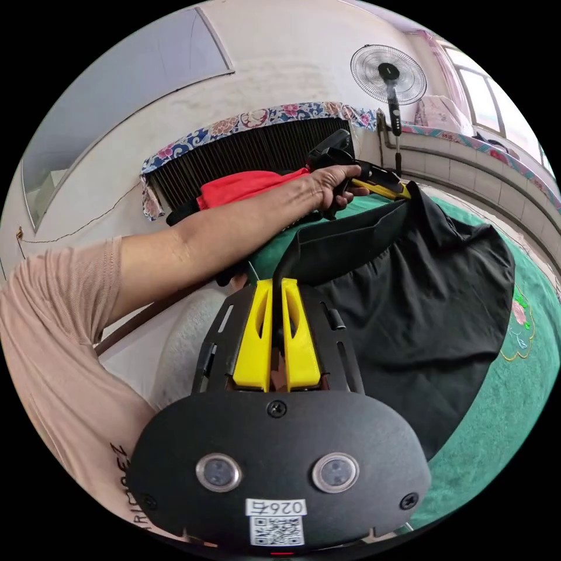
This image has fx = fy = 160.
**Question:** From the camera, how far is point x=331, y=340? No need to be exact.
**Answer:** about 7 centimeters

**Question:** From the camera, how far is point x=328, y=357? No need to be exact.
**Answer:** about 7 centimeters

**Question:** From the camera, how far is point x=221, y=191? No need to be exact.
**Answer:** about 44 centimeters

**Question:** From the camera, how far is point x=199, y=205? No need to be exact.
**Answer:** about 45 centimeters

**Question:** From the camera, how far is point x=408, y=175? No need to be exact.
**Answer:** about 101 centimeters

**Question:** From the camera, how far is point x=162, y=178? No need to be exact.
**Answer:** about 62 centimeters

